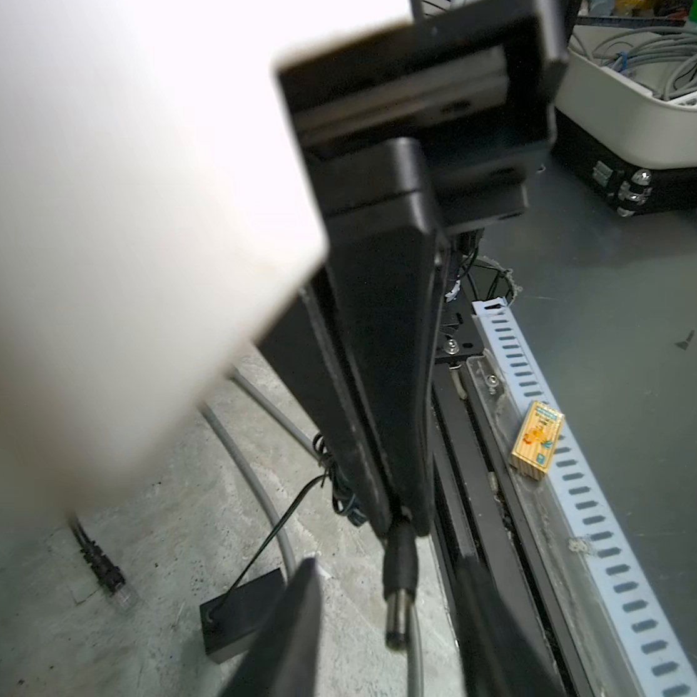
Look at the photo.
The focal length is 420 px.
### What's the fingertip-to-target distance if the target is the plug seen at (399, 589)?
Around 0.005 m to the plug seen at (399, 589).

